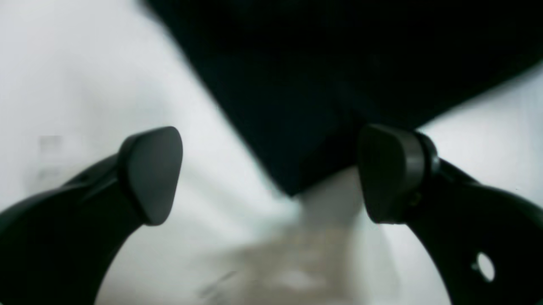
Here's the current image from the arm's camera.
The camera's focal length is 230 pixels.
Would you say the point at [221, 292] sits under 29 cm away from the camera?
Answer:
yes
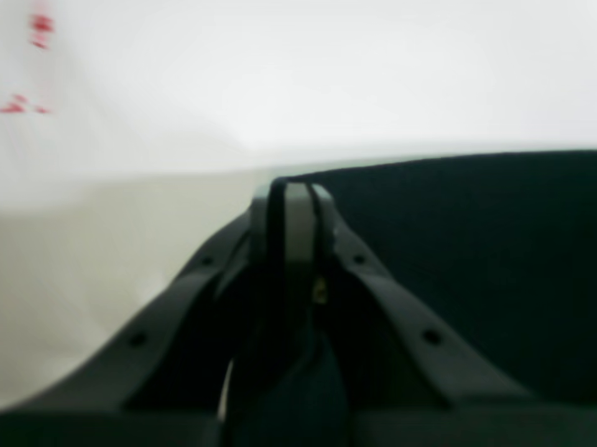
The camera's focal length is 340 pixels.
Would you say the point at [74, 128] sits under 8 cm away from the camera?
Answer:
no
